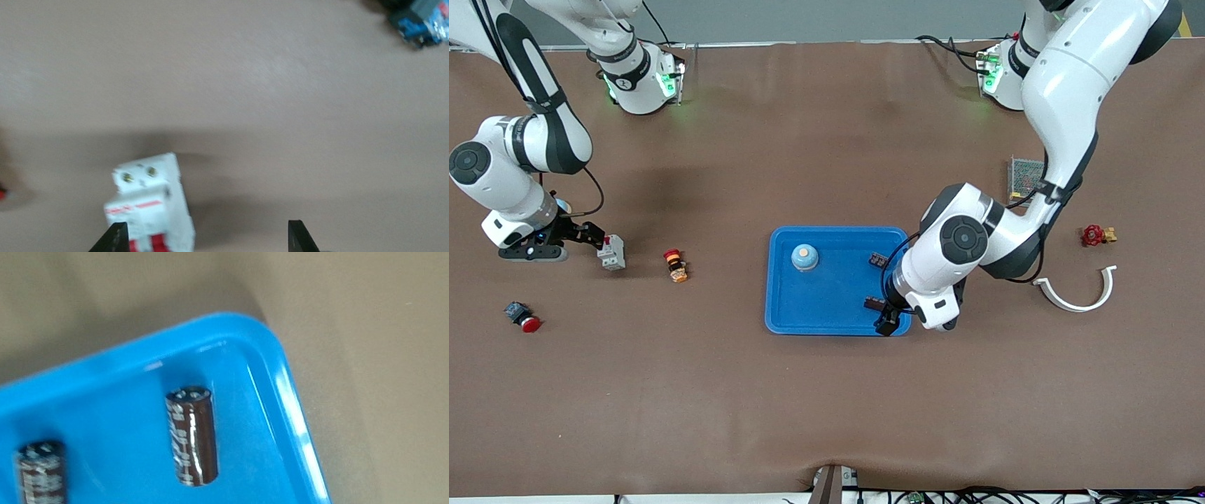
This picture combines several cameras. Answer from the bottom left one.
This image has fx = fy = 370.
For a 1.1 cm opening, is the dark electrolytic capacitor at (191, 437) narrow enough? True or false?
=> false
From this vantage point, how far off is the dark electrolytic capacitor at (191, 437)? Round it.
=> 0.23 m
